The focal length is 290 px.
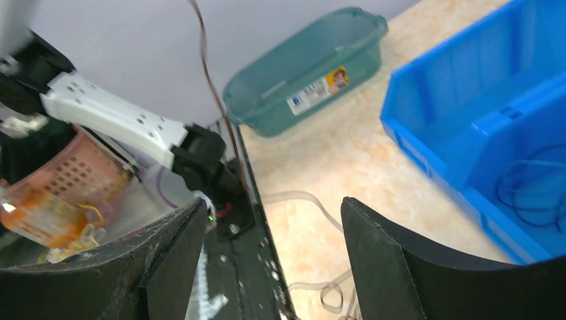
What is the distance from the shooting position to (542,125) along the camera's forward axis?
0.855ft

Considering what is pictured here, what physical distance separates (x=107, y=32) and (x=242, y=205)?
477 millimetres

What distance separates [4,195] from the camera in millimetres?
640

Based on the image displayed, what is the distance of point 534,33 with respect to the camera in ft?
1.225

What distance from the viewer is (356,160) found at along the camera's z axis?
0.463 metres

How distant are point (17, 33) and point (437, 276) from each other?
523 mm

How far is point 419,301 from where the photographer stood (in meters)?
0.070

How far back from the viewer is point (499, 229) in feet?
0.837

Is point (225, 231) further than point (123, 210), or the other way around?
point (123, 210)

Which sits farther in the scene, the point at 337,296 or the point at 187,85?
the point at 187,85

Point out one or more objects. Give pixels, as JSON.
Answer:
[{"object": "brown strand", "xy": [218, 102]}]

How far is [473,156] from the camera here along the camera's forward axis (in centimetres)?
27.1

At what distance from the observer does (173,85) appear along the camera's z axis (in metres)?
0.710

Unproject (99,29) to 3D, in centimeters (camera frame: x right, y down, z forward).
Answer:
(-38.8, -28.0, 60.4)

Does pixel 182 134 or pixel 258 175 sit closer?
pixel 182 134

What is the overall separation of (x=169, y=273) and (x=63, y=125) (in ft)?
3.011

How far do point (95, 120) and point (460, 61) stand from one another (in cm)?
51.8

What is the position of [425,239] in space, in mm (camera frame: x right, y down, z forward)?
(45, 24, 90)
